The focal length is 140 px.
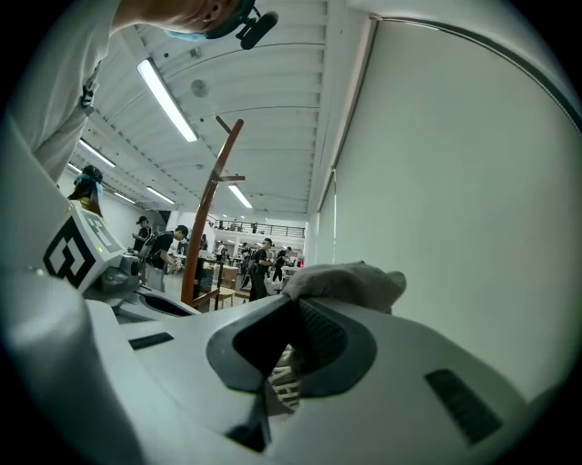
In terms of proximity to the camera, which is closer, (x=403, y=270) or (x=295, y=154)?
(x=403, y=270)

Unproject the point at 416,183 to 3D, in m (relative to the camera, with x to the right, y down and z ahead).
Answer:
(0.421, -0.155, 0.372)

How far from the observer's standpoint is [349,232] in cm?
108.4

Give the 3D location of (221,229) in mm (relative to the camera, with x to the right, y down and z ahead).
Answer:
(-2247, 52, 3902)

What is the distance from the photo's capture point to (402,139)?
420 mm

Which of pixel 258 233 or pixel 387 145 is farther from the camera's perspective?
pixel 258 233

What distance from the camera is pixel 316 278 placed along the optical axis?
0.106 meters

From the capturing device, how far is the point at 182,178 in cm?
286.2

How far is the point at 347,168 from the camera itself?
1239 millimetres

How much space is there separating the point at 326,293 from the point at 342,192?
144.9cm

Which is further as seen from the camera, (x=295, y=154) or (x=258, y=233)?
(x=258, y=233)

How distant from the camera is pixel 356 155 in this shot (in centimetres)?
98.0

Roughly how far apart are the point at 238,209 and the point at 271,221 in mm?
997

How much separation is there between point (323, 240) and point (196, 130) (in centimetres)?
279.7

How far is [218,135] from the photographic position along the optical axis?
173.4 cm

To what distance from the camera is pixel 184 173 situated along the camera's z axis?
2644 mm

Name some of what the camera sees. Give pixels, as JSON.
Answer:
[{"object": "bag", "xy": [350, 281]}]

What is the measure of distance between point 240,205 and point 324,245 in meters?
2.725
